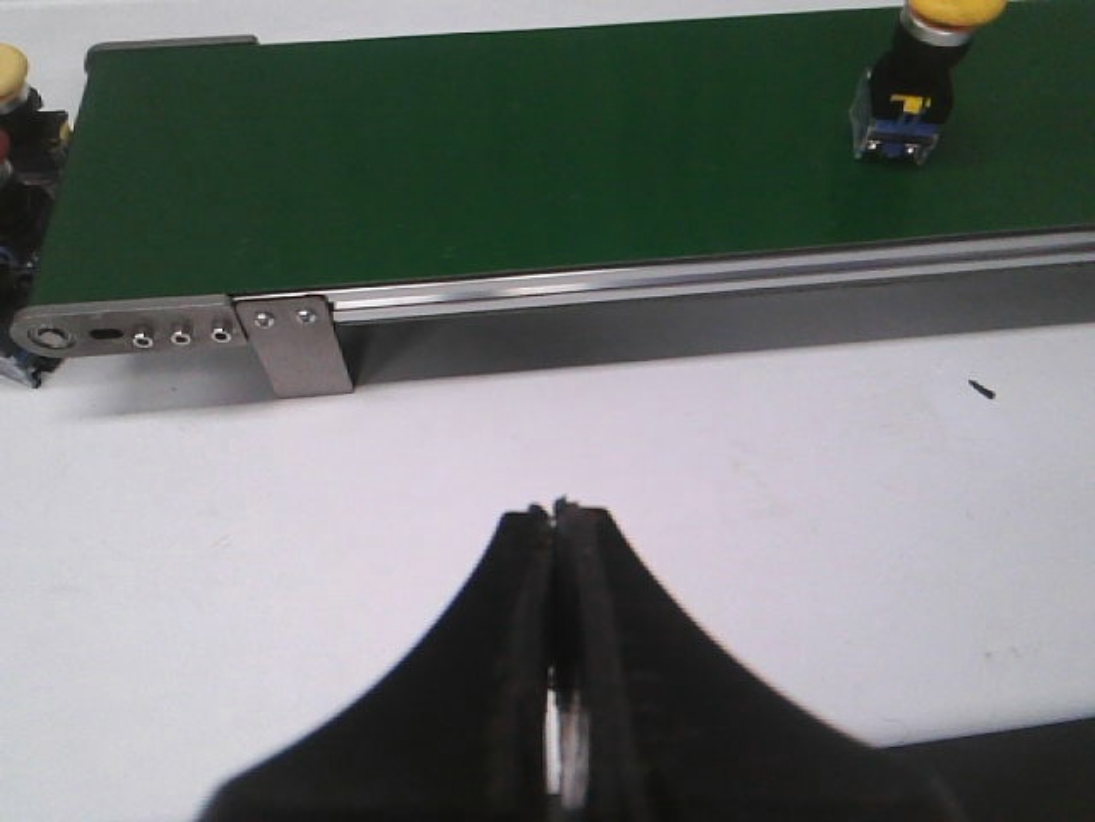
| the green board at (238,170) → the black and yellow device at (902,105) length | 10.7 inches |
